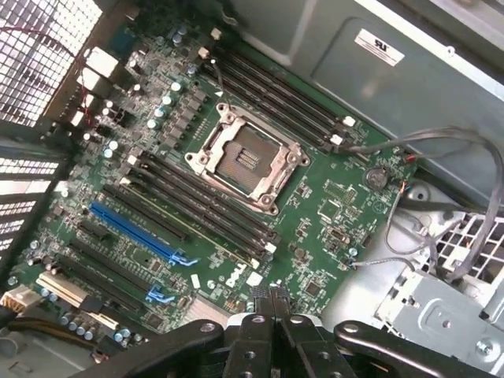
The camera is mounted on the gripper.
- Width across the motherboard, please. Tell me briefly.
- roughly 0.285 m
- How far is the motherboard from where the picture was taken? Tell me briefly.
- 0.297 m.
- The CPU socket — depth? Tell me briefly.
- Looks like 0.295 m.
